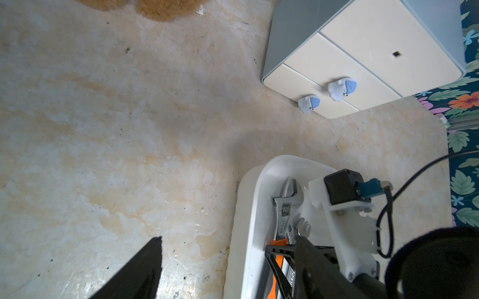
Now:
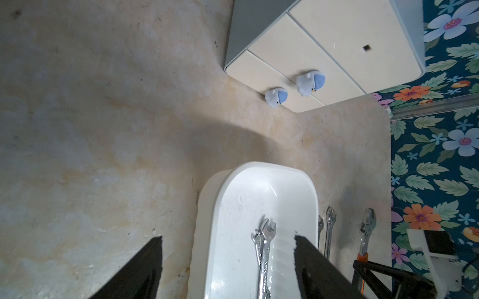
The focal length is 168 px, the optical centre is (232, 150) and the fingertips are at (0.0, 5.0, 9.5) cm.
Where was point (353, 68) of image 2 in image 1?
[385, 73]
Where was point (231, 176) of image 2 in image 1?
[266, 168]
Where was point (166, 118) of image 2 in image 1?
[214, 120]
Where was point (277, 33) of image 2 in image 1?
[309, 48]
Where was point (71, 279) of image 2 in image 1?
[145, 235]
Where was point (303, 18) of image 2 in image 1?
[333, 34]
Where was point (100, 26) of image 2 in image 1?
[173, 53]
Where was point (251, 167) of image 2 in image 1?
[284, 160]
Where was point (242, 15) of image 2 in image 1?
[278, 36]
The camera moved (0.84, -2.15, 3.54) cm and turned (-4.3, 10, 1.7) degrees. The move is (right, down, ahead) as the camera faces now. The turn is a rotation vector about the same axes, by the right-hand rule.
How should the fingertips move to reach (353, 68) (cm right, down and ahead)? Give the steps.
Same point in image 1: (385, 73)
Lens distortion: small
Corrected for the turn = (385, 73) rotated by (4.3, -10, -1.7) degrees = (340, 65)
Shift in x = 340 - 353 = -13 px
Pixels from centre = 340 - 232 = 108 px
Depth = (focal length × move right - pixels from centre × move ahead) / shift = (168 × 0.84 - 108 × 3.54) / (-13) = (141.12 - 382.32) / (-13) = -241.2 / (-13) = 18.6 cm
Right of the camera ≈ 13.5 cm
Down from the camera ≈ -8.5 cm
From the fingertips = (right, down, depth) - fingertips = (13.5, -8.5, 18.6) - (0.0, 5.0, 9.5) = (13.5, -13.5, 9.1) cm
Between the fingers? no
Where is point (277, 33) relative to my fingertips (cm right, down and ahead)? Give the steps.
Same point in image 1: (309, 48)
Lens distortion: small
Corrected for the turn = (309, 48) rotated by (4.3, -10, -1.7) degrees = (276, 35)
Shift in y = 35 - 33 = 2 px, too small to triangulate
Depth by eye ≈ 16.0 cm
Right of the camera ≈ 4.3 cm
Down from the camera ≈ -10.5 cm
From the fingertips = (right, down, depth) - fingertips = (4.3, -10.5, 16.0) - (0.0, 5.0, 9.5) = (4.3, -15.5, 6.5) cm
Between the fingers? no
